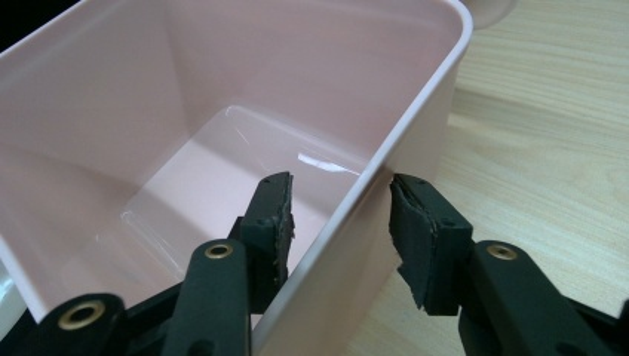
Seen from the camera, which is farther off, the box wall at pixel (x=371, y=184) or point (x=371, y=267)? point (x=371, y=267)
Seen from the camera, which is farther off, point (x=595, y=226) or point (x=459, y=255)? point (x=595, y=226)
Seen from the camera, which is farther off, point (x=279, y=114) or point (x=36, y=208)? point (x=279, y=114)
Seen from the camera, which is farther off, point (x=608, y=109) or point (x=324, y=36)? point (x=608, y=109)
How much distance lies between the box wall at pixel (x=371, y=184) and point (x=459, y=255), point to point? approx. 2.7 cm
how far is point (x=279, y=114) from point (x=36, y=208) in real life approx. 17.9 cm
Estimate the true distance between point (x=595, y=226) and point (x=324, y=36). approx. 19.0 cm
